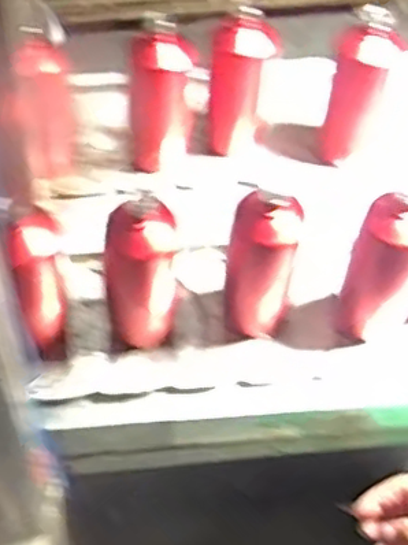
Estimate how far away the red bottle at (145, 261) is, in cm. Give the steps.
Endpoints: (143, 192), (137, 349)
True size ~ 16.1 cm
Size in pixels = sqrt((143 - 137)**2 + (349 - 192)**2) = 157 px
Focal length ~ 790 px
Distance = focal length * true size / size in pixels = 790 * 16.1 / 157 = 81.0 cm
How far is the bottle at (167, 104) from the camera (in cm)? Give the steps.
Endpoints: (160, 17), (160, 171)
True size ~ 18.6 cm
Size in pixels = 171 - 17 = 154 px
Distance = focal length * true size / size in pixels = 790 * 18.6 / 154 = 95.4 cm
